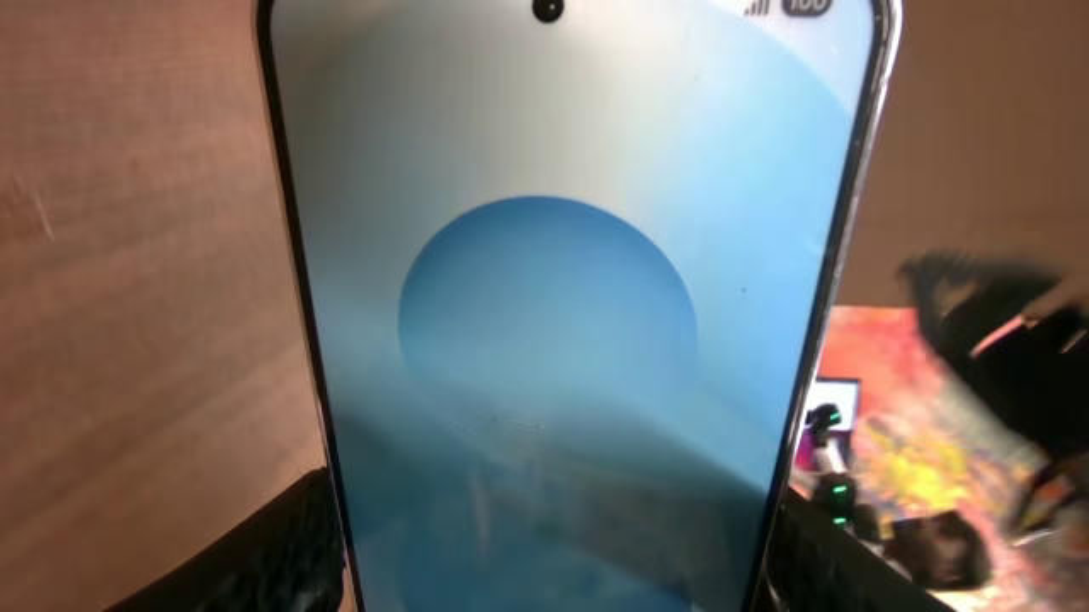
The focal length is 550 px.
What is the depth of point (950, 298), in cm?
25.8
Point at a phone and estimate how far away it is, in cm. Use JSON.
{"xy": [572, 164], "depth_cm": 6.2}
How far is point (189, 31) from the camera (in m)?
0.191
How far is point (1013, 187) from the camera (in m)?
0.686
